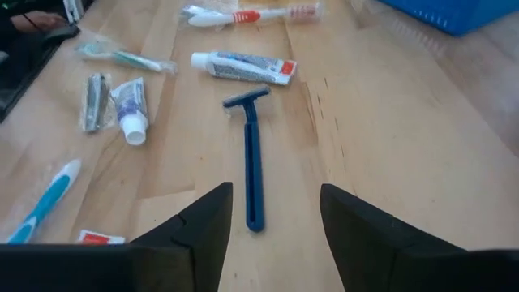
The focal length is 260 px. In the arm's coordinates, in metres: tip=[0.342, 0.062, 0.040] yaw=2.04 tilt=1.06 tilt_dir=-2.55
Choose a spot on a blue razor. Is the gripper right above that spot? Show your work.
Blue razor: pixel (253, 170)
Spot straight below the gripper: (296, 240)
Offset right in the image ≈ -0.025 m
Offset up in the image ≈ 0.048 m
Image right, in the arm's axes = (cos(yaw), sin(yaw)) = (cos(2.04), sin(2.04)) = (-0.452, 0.892)
Image up, in the arm's axes = (-sin(yaw), cos(yaw)) = (-0.892, -0.452)
Move = offset right × image right + offset up × image up = -0.025 × (-0.452, 0.892) + 0.048 × (-0.892, -0.452) = (-0.032, -0.044) m
Goal = tip + move = (0.342, 0.062) + (-0.032, -0.044) = (0.310, 0.018) m
Distance to move = √((-0.032)² + (-0.044)²) = 0.054 m
Lined up (within 0.02 m)? 0.054 ≥ 0.02, so no
